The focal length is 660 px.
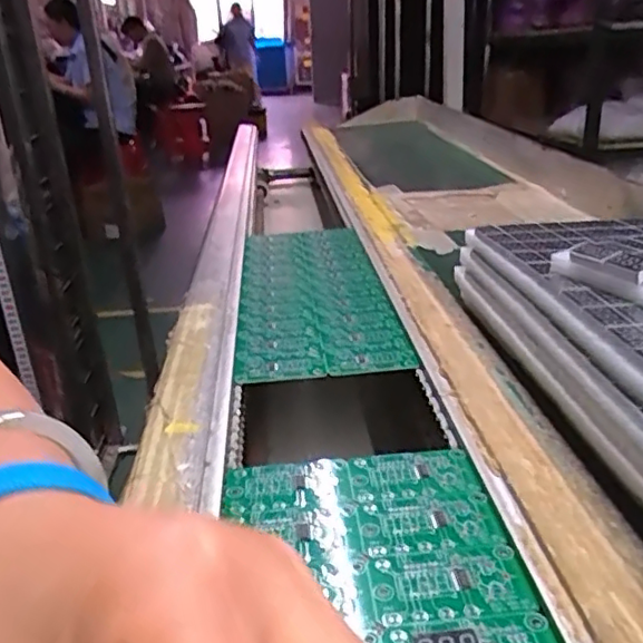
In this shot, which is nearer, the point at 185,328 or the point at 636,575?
the point at 636,575

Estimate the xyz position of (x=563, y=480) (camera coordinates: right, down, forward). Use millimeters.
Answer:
(113, 75, 311)

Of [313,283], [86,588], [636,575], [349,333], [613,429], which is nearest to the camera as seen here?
[86,588]

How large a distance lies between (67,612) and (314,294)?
0.503 metres

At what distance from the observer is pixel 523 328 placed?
401 millimetres

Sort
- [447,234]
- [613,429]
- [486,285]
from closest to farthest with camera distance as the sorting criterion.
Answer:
1. [613,429]
2. [486,285]
3. [447,234]

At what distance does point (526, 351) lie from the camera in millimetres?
393

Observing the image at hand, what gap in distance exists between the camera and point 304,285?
2.101 ft

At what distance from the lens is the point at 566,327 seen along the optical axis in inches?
13.70

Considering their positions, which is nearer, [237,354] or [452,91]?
[237,354]

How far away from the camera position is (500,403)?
38.4 centimetres

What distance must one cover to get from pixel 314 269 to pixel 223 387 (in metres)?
0.280

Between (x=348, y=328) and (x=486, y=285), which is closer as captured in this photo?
(x=486, y=285)

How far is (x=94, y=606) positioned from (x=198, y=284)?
53.8 centimetres

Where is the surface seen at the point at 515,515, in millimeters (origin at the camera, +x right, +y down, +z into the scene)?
(87, 87, 296)

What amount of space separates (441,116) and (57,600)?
182.2cm

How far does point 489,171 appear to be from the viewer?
1275mm

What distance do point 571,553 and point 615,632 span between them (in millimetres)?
39

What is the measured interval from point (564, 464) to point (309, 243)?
0.513 metres

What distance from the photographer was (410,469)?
34.3cm

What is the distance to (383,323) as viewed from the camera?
20.86 inches

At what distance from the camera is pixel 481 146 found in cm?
140.8

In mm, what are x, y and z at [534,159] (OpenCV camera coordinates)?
(348, -265, 1081)
